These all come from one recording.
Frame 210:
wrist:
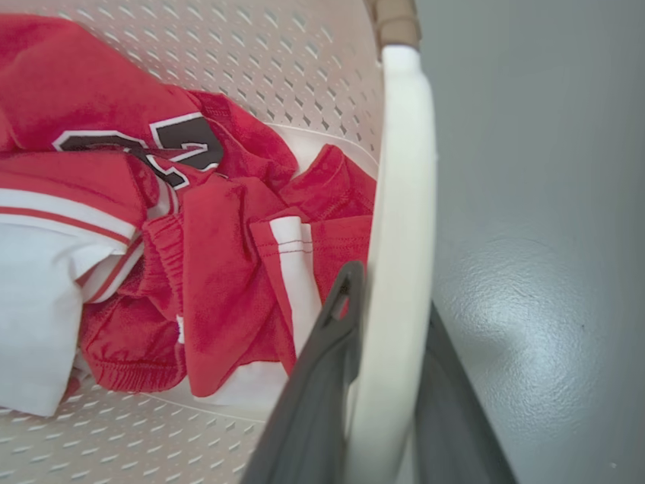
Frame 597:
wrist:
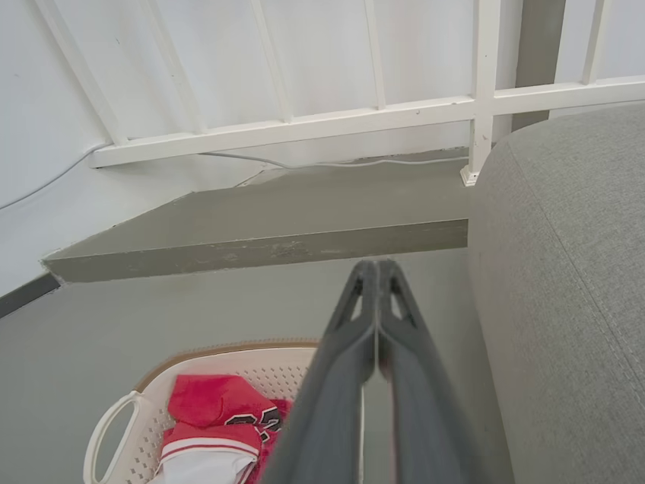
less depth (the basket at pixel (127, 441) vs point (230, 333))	the basket at pixel (127, 441)
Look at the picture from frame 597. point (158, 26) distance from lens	28.4 in
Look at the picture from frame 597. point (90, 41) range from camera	31.6 in
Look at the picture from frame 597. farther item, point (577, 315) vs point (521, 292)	point (521, 292)
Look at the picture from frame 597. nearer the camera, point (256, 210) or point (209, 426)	point (209, 426)
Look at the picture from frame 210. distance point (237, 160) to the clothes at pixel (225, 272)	2.4 in
